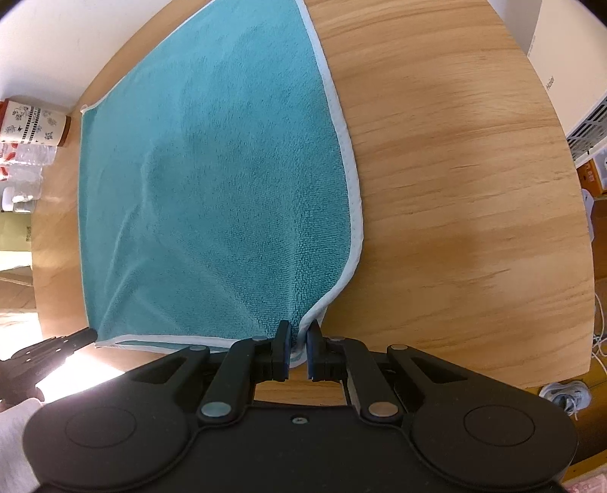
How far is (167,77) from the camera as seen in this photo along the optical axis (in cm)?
21.2

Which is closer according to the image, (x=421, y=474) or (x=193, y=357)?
(x=421, y=474)

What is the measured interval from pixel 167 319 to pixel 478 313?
0.691 feet

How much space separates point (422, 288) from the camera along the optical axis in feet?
0.477

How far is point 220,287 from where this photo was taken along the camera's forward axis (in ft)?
0.558

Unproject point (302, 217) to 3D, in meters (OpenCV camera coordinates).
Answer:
(-0.003, -0.024, 0.148)

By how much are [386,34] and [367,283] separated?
16.7cm

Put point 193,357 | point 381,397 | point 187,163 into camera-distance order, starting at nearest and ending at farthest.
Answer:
1. point 381,397
2. point 193,357
3. point 187,163

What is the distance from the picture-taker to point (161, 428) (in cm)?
4.6

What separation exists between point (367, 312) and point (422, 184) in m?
0.079

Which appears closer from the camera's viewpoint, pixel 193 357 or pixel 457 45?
pixel 193 357

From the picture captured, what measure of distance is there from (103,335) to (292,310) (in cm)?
24.0

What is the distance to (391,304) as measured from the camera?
15.3cm

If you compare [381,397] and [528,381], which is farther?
[528,381]

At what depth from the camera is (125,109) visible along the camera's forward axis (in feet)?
0.802

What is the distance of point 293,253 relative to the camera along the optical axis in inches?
5.92

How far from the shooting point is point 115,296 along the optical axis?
224 mm

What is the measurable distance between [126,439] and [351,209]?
14.5 cm

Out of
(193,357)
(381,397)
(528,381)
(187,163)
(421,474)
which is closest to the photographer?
(421,474)

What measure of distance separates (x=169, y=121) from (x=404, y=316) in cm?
24.4

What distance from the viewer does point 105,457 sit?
33 millimetres

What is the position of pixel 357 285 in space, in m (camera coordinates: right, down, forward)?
(0.029, 0.014, 0.159)

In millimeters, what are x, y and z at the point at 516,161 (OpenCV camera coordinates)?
(117, -56, 118)
